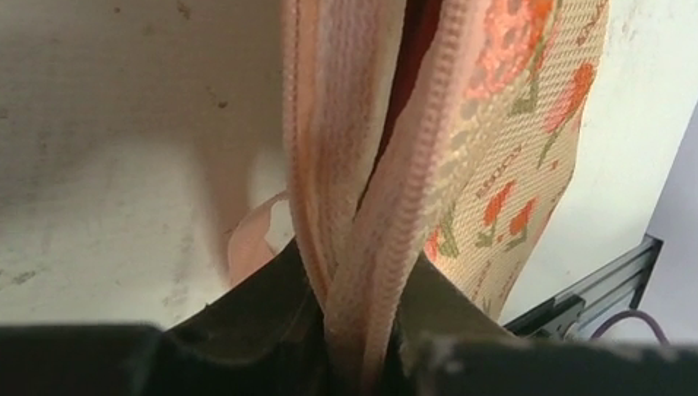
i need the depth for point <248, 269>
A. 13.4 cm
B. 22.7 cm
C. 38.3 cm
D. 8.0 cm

B.

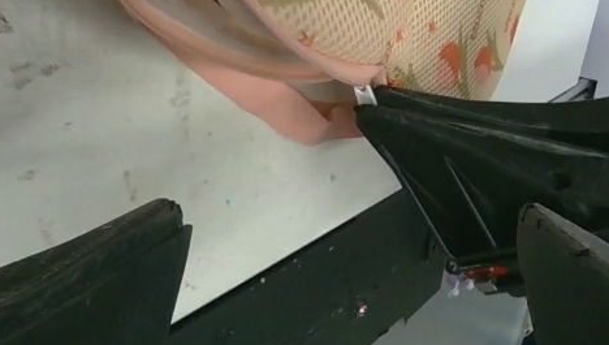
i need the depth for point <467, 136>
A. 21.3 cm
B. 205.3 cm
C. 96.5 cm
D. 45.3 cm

A.

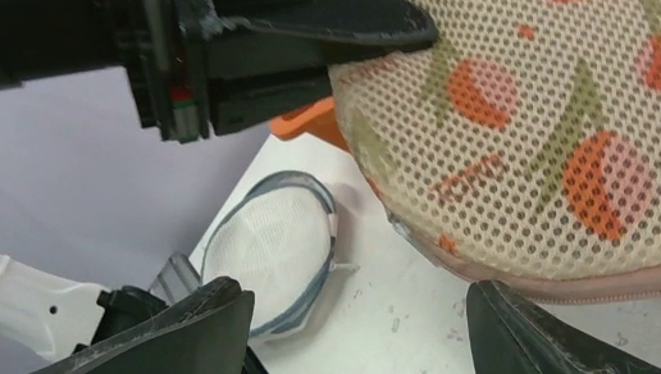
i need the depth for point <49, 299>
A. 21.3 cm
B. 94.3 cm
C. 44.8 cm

C.

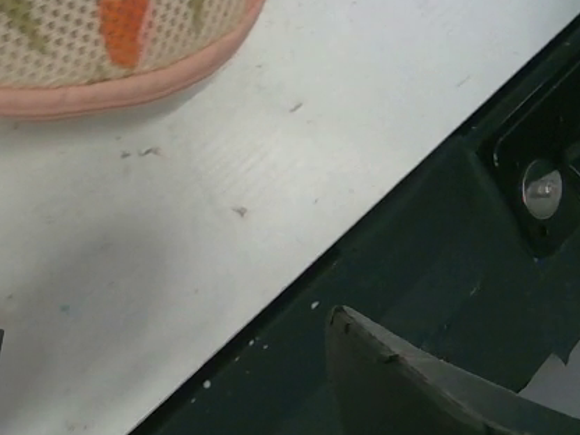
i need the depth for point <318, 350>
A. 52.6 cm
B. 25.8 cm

B.

